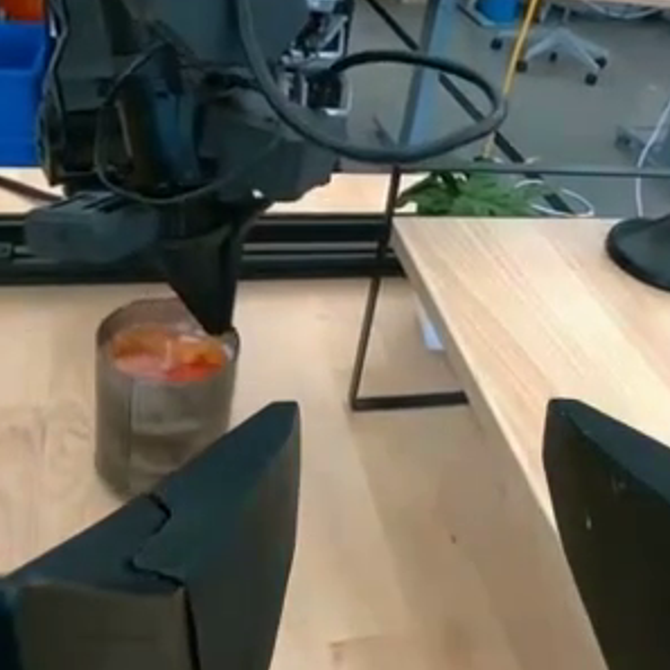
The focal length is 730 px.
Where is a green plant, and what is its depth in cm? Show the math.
Position in the image: (450, 195)
Edges: (400, 195), (544, 195)
Apparent size = 544 - 400 = 144 px
Real size ≈ 10.0 cm
Distance = focal length · real size / apparent size = 730 · 10.0 / 144 = 50.7 cm
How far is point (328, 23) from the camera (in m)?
2.103
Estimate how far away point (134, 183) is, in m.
0.335
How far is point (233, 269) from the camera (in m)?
0.388
